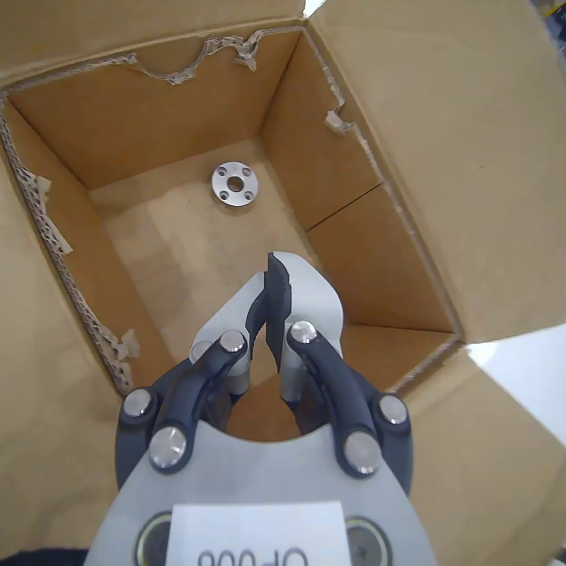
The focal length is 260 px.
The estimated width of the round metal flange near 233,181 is 56 millimetres.
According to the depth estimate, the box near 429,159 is 183 millimetres from the camera.
